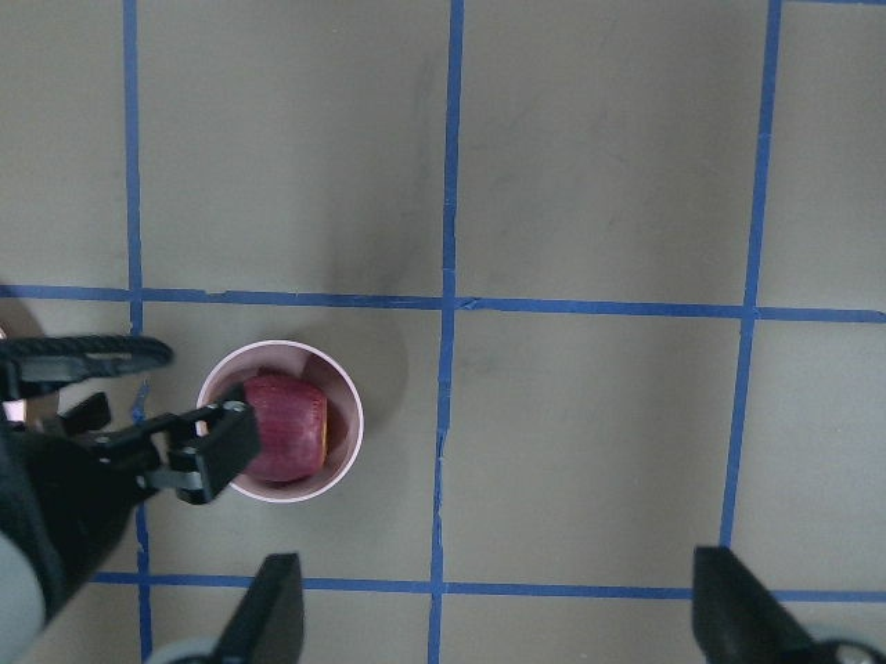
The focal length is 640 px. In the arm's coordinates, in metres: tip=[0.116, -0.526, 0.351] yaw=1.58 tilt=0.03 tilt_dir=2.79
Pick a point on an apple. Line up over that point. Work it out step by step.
Apple: pixel (291, 407)
Spot straight below the gripper: (459, 375)
Offset right in the picture ~ -0.122 m
Offset up in the picture ~ -0.013 m
Picture right, in the arm's axes = (cos(yaw), sin(yaw)) = (cos(1.58), sin(1.58)) = (-0.009, 1.000)
Picture up, in the arm's axes = (-sin(yaw), cos(yaw)) = (-1.000, -0.009)
Move = offset right * picture right + offset up * picture up = -0.122 * (-0.009, 1.000) + (-0.013) * (-1.000, -0.009) = (0.014, -0.122) m
Goal = tip + move = (0.116, -0.526) + (0.014, -0.122) = (0.130, -0.648) m
Length of the move = sqrt(0.014**2 + (-0.122)**2) = 0.123 m
Already lined up (within 0.02 m)? 0.123 >= 0.02, so no
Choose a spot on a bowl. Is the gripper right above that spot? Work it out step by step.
Bowl: pixel (294, 358)
Spot straight below the gripper: (459, 375)
Offset right in the picture ~ -0.129 m
Offset up in the picture ~ 0.017 m
Picture right, in the arm's axes = (cos(yaw), sin(yaw)) = (cos(1.58), sin(1.58)) = (-0.009, 1.000)
Picture up, in the arm's axes = (-sin(yaw), cos(yaw)) = (-1.000, -0.009)
Move = offset right * picture right + offset up * picture up = -0.129 * (-0.009, 1.000) + 0.017 * (-1.000, -0.009) = (-0.016, -0.129) m
Goal = tip + move = (0.116, -0.526) + (-0.016, -0.129) = (0.100, -0.655) m
Length of the move = sqrt((-0.016)**2 + (-0.129)**2) = 0.130 m
Lined up (within 0.02 m)? 0.130 >= 0.02, so no
